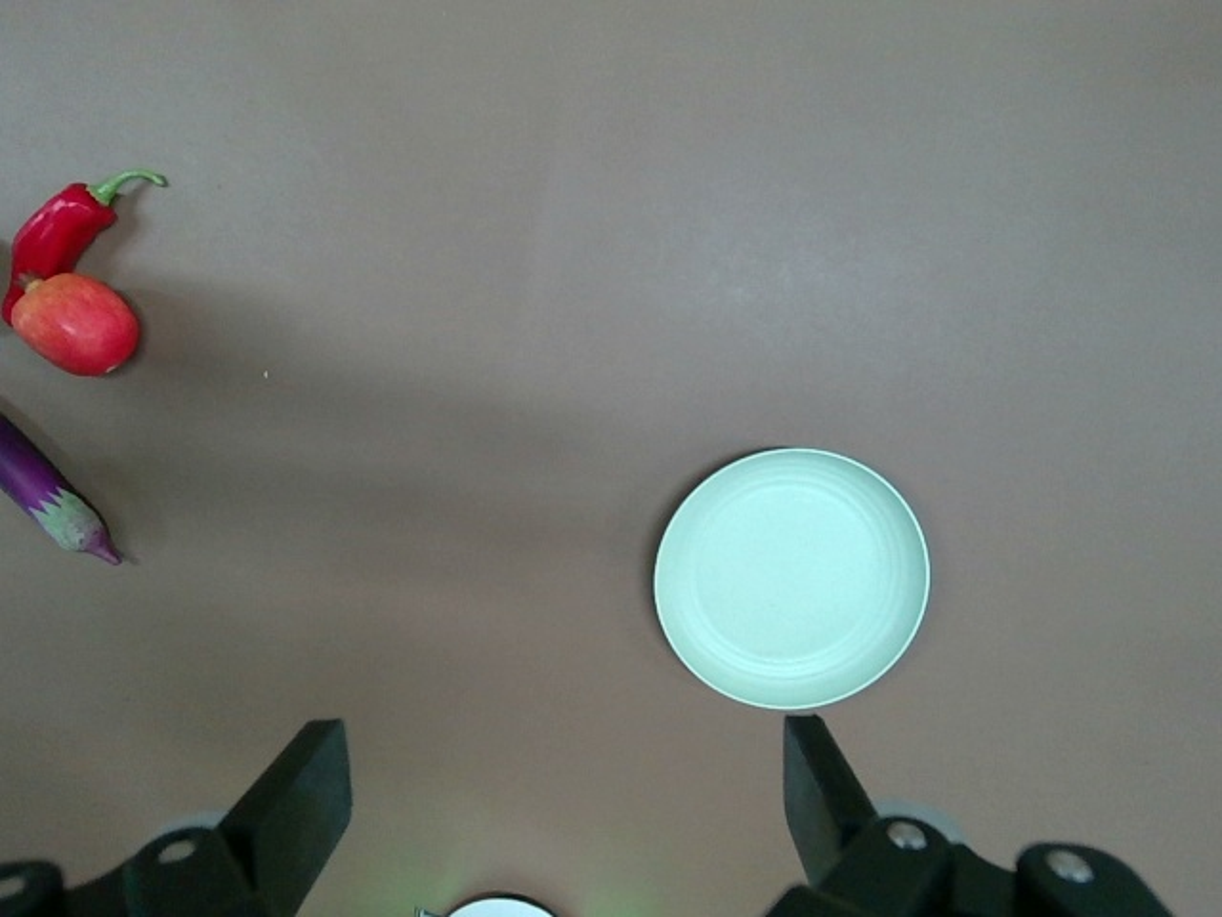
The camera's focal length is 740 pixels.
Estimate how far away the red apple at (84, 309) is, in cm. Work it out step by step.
Real size: about 6.9 cm
Edges: (51, 359), (102, 283)
Apparent size = sqrt((102 - 51)^2 + (359 - 283)^2) = 92 px
Distance from the camera = focal length * real size / apparent size = 740 * 6.9 / 92 = 55.5 cm
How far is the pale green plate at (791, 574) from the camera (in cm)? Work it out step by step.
Real size: about 22.4 cm
Edges: (655, 579), (928, 579)
Apparent size = 928 - 655 = 273 px
Distance from the camera = focal length * real size / apparent size = 740 * 22.4 / 273 = 60.7 cm
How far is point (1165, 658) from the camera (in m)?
0.629
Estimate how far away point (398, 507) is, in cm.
63.5
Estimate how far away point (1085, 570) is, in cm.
61.9
